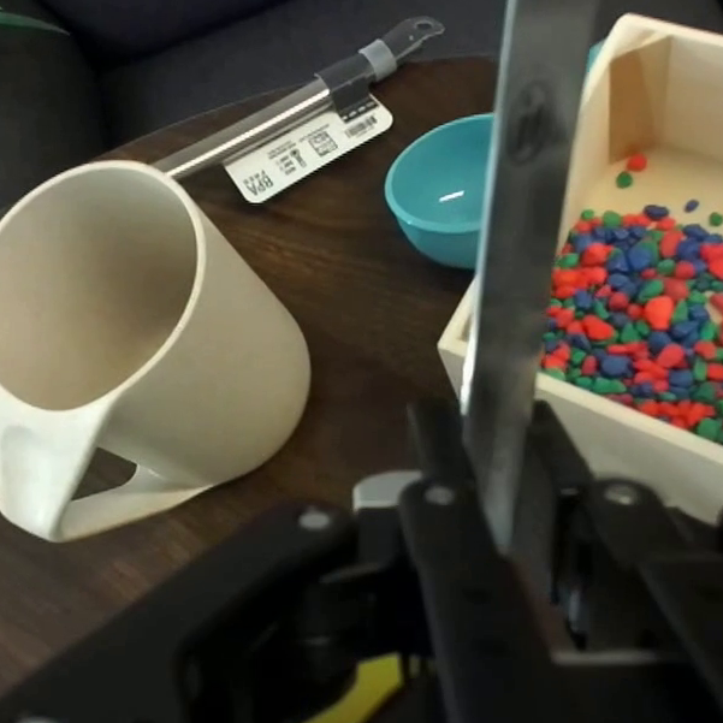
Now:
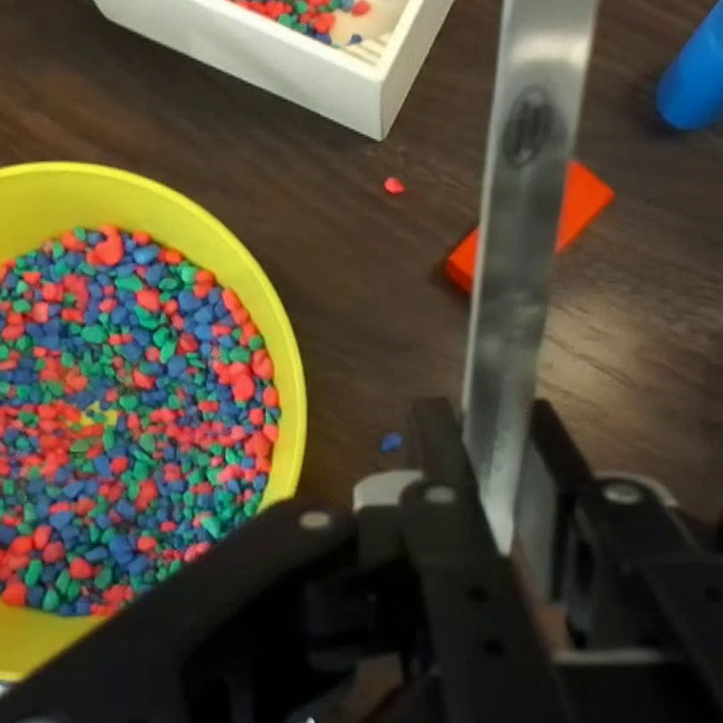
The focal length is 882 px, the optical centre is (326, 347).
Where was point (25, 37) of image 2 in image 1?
[367, 436]
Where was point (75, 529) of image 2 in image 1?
out of view
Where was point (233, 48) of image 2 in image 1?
[661, 471]
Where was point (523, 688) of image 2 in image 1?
on the gripper
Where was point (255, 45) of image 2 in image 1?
[706, 474]
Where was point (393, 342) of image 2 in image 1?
out of view
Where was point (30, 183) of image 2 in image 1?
hidden
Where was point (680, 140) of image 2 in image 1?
out of view
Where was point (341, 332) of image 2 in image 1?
out of view
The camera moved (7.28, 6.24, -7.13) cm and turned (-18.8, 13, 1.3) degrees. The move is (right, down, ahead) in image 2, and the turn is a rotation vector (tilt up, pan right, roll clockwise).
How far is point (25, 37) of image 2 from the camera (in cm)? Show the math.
Same point in image 1: (367, 436)
Lens distortion: small
With the camera's turn undone = (367, 436) rotated by (18.8, -13, -1.3) degrees = (161, 142)
Parallax in x = 161 − 25 = 136 px
Pixels from centre = 161 − 326 = -165 px
Depth = (focal length × move right − pixels from centre × move ahead) / parallax = (882 × 7.28 − (-165) × (-7.13)) / 136 = (6420.96 − 1176.45) / 136 = 5244.51 / 136 = 38.6 cm
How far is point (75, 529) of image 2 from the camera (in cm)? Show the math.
Same point in image 1: out of view, so can't triangulate
Depth ≈ 33.4 cm
